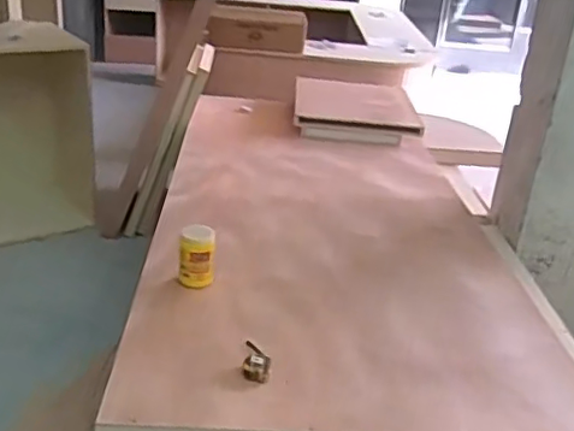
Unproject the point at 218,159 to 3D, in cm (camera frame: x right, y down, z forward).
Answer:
(-28.0, -22.8, 275.7)

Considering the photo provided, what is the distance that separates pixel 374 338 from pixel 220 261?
0.515m

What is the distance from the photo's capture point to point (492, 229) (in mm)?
2402

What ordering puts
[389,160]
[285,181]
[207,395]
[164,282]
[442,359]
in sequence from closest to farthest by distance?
[207,395], [442,359], [164,282], [285,181], [389,160]

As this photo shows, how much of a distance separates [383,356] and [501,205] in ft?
3.317

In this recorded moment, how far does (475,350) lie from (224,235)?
0.841 meters

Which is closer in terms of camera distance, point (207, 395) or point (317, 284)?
point (207, 395)

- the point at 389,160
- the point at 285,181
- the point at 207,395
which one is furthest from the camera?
the point at 389,160

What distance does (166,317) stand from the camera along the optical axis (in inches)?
65.83

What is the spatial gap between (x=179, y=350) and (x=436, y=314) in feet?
2.244

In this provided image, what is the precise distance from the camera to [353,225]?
2.156 m

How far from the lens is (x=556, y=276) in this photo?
2.326 metres

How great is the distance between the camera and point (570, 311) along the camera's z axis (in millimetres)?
2359

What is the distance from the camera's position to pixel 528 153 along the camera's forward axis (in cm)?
225.2

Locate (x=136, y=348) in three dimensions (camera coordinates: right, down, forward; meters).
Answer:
(-0.341, 0.301, 1.526)

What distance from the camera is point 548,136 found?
2172mm

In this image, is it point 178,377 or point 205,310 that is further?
point 205,310

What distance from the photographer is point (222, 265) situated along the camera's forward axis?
6.374 feet

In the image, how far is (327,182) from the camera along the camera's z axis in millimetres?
2613

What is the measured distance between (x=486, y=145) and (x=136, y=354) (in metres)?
1.889

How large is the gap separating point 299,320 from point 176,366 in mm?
382

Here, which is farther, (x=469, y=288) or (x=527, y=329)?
(x=469, y=288)

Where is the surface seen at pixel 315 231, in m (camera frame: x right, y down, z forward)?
(0.090, 0.051, 2.121)
